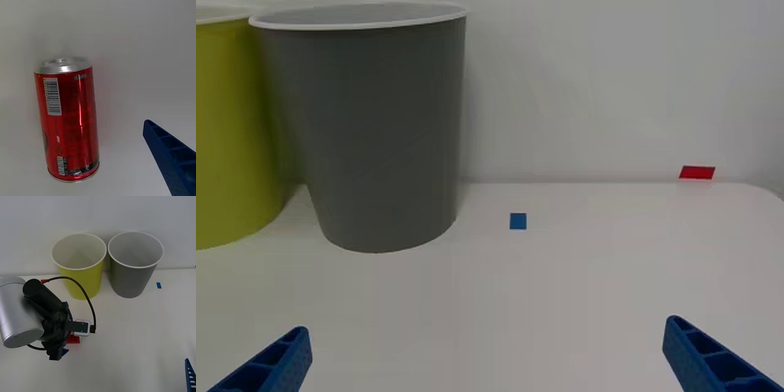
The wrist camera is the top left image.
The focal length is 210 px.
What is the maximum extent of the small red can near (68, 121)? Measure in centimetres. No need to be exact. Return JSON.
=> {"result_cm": 11}
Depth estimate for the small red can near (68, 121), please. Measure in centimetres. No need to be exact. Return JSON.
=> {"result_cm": 17}
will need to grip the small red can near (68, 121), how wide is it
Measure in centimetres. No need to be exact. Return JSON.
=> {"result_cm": 5}
